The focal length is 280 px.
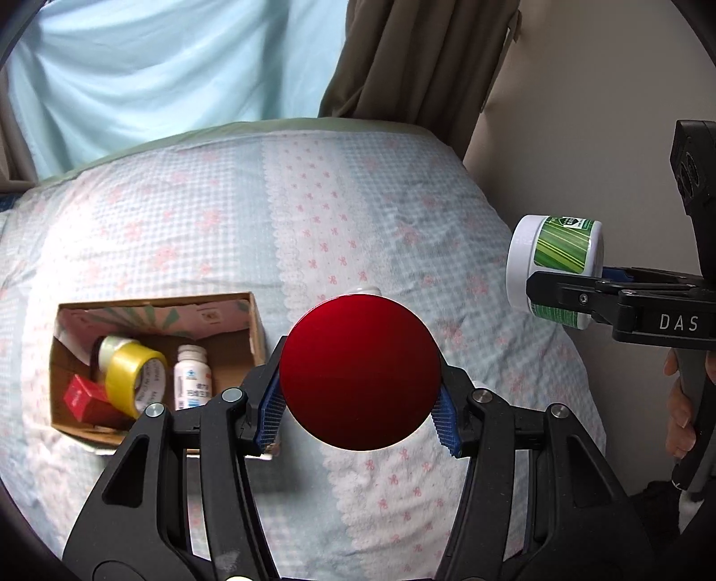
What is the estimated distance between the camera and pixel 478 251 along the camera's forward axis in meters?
0.49

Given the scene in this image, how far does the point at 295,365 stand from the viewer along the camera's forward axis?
0.08 metres

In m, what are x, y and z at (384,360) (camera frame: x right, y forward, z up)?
(0.008, 0.084, -0.028)

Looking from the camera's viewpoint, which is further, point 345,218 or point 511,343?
point 345,218

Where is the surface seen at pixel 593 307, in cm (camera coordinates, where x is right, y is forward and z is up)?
(11.2, 9.4, -1.6)

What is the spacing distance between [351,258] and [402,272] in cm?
8.7

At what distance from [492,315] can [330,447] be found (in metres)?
0.34

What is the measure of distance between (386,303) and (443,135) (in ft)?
2.98

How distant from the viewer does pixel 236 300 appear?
0.28m

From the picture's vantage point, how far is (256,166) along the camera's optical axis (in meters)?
0.52

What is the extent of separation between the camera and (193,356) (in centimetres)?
28.4

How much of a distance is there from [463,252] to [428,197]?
0.494 feet

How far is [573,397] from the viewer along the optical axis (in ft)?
1.19

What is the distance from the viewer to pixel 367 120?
2.327 feet

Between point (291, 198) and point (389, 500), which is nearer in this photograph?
point (389, 500)

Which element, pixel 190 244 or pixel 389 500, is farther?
pixel 190 244

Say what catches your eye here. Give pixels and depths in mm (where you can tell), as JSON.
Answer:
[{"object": "red-lidded jar", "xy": [360, 373], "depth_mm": 82}, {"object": "cardboard box", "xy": [251, 322]}]

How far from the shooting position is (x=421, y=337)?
89mm
